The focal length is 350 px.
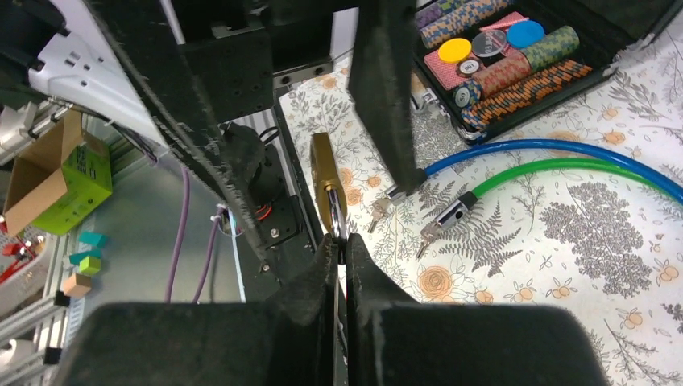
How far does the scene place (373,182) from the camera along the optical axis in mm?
522

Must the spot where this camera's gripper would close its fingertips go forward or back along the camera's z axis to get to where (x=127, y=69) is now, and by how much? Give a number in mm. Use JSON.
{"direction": "back", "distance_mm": 36}

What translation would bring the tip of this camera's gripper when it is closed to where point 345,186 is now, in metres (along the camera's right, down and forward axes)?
(0.001, -0.034, 0.389)

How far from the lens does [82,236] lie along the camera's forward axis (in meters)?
0.71

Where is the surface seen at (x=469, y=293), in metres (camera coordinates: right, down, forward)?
(0.144, 0.111, 0.401)

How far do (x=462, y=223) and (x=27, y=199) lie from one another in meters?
0.80

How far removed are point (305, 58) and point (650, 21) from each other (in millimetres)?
447

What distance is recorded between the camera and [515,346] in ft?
0.10

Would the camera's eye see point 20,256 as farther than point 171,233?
Yes

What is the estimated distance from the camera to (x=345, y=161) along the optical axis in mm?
561

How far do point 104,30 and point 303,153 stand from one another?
0.50 m

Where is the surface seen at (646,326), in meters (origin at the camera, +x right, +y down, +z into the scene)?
(0.286, 0.123, 0.327)

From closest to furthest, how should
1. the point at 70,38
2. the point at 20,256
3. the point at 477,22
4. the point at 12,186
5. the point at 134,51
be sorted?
the point at 134,51, the point at 70,38, the point at 477,22, the point at 12,186, the point at 20,256

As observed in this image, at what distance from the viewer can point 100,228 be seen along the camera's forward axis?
2.417 feet

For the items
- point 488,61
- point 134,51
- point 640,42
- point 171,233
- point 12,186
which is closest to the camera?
point 134,51

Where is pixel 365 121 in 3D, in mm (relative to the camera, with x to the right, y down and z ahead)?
(11, -41, 192)

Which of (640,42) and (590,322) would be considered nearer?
(590,322)

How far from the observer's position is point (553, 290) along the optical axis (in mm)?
369

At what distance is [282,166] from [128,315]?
0.59 meters

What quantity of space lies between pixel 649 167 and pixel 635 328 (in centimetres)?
16.8

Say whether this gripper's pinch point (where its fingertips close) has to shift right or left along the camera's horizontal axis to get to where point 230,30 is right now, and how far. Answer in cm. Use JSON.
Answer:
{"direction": "left", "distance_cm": 4.9}

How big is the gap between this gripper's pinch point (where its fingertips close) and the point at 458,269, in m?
0.31

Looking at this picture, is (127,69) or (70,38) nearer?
(127,69)

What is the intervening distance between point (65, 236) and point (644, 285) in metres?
1.02

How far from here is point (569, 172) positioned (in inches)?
16.46

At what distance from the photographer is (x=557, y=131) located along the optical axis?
448 mm

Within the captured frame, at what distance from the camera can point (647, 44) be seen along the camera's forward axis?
16.13 inches
